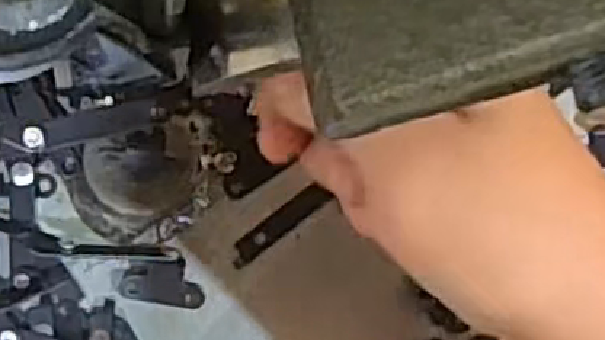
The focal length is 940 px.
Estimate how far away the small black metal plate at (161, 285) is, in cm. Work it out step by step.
Opposite edges: (118, 281), (205, 296)
True span: about 3.1 cm
Span in pixels = sqrt((205 - 118)^2 + (296 - 281)^2) = 88 px
Depth = focal length * true span / span in pixels = 940 * 3.1 / 88 = 33.1 cm
